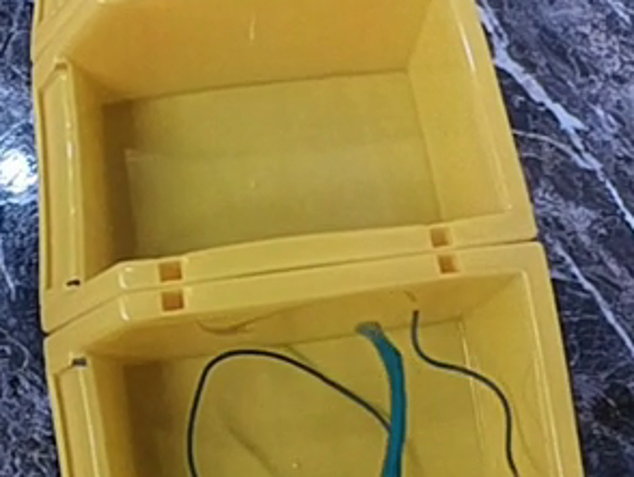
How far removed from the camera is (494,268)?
0.237 meters

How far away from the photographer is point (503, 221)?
243mm

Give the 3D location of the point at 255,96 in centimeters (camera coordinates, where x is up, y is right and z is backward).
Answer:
(6.5, -2.8, -33.4)

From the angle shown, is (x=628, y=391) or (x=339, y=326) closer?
(x=339, y=326)

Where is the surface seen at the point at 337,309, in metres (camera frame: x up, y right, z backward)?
(-0.024, 0.007, -0.249)

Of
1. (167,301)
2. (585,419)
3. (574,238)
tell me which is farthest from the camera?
(574,238)

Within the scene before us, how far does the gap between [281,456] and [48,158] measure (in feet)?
0.504

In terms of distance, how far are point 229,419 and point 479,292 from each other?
11.3 centimetres

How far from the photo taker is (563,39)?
1.191ft

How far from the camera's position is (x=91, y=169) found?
11.32 inches

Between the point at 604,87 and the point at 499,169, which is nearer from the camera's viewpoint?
the point at 499,169

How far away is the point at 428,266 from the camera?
235 millimetres

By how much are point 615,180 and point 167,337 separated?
0.741 feet

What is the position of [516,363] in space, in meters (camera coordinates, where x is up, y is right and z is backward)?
(-0.042, 0.069, -0.247)

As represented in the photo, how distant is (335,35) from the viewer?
305 millimetres

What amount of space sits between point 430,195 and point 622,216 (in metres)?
0.096

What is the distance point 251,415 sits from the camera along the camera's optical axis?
292 millimetres

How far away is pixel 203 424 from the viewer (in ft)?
0.948

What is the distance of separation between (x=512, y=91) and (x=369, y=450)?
184mm

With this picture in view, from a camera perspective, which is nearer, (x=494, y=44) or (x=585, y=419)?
(x=585, y=419)

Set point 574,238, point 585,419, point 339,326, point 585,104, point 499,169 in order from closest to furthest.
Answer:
point 499,169, point 339,326, point 585,419, point 574,238, point 585,104

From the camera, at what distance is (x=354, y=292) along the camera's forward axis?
0.231m

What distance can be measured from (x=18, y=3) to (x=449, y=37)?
0.220 meters
